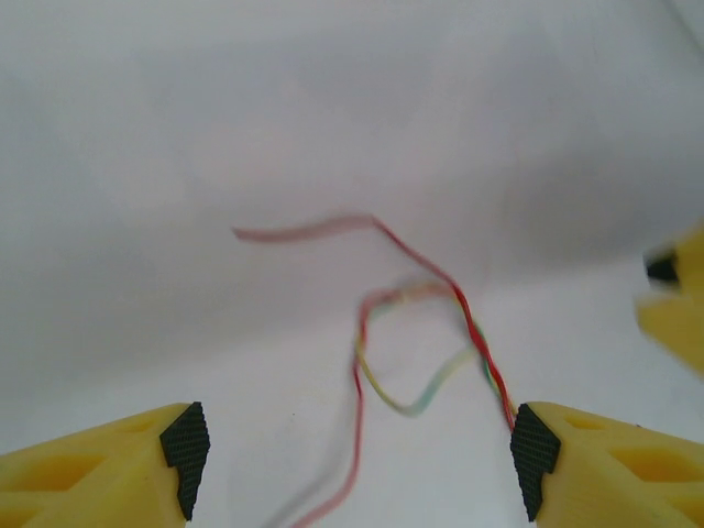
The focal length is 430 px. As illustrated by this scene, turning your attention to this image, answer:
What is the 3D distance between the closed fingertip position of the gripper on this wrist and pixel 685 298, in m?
0.148

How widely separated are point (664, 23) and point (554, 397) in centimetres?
43.4

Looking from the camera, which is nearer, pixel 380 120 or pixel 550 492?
pixel 550 492

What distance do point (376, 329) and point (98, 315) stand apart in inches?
6.74

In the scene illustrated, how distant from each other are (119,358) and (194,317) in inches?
1.85

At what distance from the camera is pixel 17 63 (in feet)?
1.037

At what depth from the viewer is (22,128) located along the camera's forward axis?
0.975ft

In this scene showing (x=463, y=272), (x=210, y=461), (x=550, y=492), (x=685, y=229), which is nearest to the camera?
(x=550, y=492)

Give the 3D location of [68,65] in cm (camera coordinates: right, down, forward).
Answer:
(-21.4, -14.9, 32.3)

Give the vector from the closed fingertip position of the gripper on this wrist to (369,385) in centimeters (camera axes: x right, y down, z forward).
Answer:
(0.9, 4.1, 17.5)

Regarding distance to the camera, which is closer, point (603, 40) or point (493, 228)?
point (493, 228)

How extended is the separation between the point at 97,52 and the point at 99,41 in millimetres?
12

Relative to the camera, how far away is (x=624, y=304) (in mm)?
319

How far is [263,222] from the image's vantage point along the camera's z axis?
298 millimetres

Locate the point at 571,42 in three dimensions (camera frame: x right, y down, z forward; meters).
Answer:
(0.216, -0.218, 0.423)

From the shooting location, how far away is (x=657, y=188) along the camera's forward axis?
368 mm

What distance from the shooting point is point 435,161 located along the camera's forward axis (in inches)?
13.45

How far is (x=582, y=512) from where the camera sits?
2.65 inches

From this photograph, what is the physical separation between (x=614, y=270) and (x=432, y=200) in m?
0.150

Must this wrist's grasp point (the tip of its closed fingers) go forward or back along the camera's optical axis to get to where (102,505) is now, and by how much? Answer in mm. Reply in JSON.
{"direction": "back", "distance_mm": 35}

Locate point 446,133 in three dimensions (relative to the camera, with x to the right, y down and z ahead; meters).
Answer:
(0.076, -0.106, 0.354)

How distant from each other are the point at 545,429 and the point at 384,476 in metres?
0.196

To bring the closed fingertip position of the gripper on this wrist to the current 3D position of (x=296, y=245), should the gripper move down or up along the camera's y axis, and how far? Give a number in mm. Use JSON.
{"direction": "up", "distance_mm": 47}

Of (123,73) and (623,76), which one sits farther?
(623,76)

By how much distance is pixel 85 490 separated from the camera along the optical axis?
2.38 inches

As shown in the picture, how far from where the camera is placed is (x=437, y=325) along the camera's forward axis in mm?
290

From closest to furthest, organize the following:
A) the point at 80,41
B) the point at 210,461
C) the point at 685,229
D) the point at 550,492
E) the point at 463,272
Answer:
the point at 550,492 → the point at 210,461 → the point at 463,272 → the point at 80,41 → the point at 685,229
